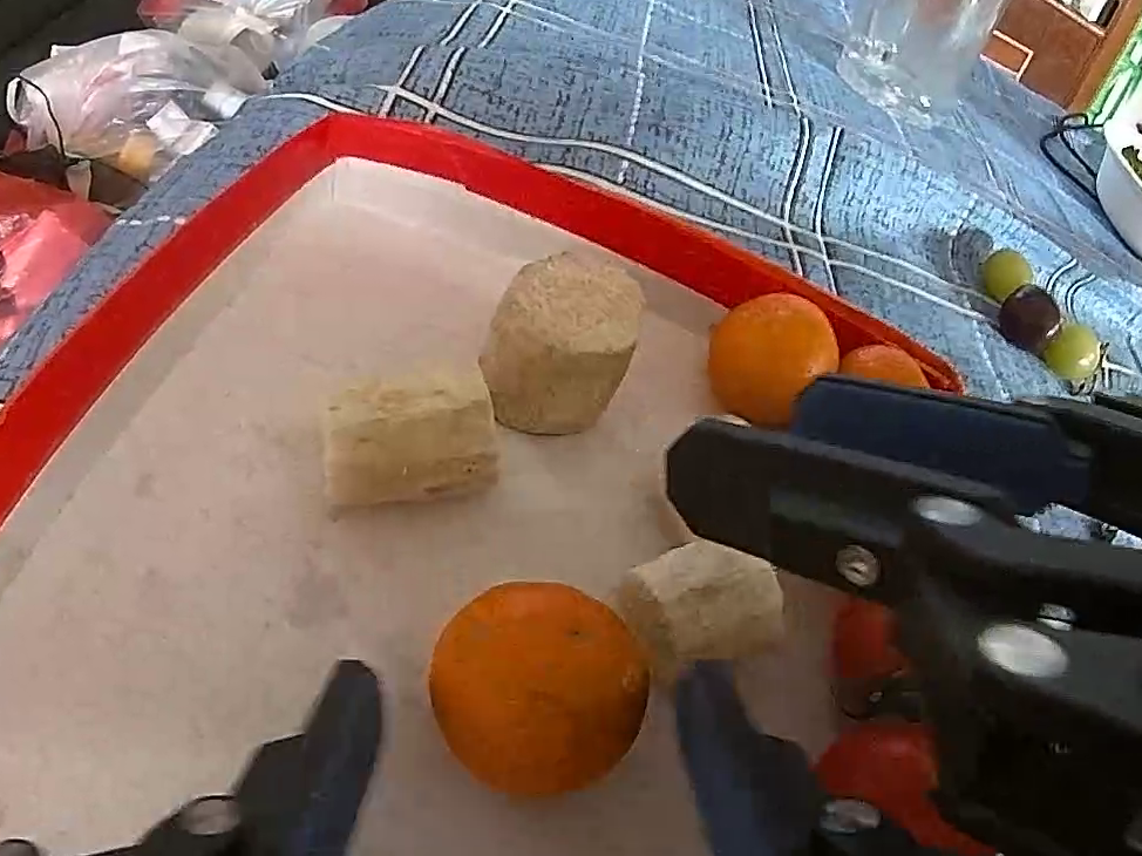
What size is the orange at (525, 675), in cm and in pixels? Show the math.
Actual span ≈ 3.6 cm
Opposite edges: (460, 610), (615, 765)
Span in pixels = sqrt((615 - 460)^2 + (765 - 610)^2) = 219 px
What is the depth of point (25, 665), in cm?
11.1
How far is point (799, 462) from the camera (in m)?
0.093
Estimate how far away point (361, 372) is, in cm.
16.6
